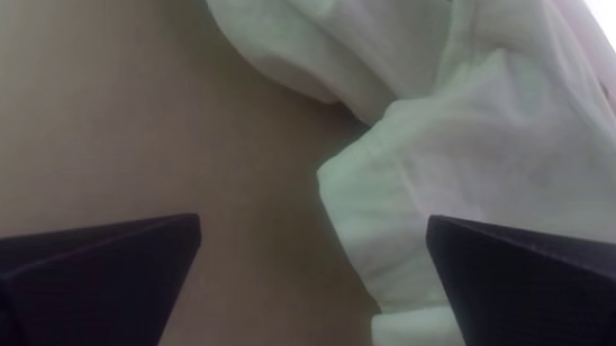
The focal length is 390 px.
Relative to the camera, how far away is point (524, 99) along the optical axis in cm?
14.2

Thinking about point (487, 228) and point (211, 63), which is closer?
point (487, 228)

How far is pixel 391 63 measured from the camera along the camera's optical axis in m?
0.159

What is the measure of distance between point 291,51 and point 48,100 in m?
0.126

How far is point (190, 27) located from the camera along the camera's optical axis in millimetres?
192

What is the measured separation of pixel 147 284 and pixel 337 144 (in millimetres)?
133

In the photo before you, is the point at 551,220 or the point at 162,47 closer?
the point at 551,220

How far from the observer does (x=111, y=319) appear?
6.8cm

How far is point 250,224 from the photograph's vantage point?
6.88 inches

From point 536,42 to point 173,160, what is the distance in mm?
171

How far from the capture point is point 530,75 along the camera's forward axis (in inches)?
5.58

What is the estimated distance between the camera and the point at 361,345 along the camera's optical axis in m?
0.172

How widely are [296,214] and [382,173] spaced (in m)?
0.064

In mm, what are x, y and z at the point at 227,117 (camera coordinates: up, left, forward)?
(27, 39, 185)

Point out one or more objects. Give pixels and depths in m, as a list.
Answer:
- t-shirt [506, 160]: 0.144 m

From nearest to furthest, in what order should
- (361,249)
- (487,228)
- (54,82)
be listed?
(487,228)
(361,249)
(54,82)

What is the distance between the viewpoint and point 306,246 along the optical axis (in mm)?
179

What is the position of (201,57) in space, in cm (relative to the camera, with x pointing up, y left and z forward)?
(5.9, 5.6, 19.0)
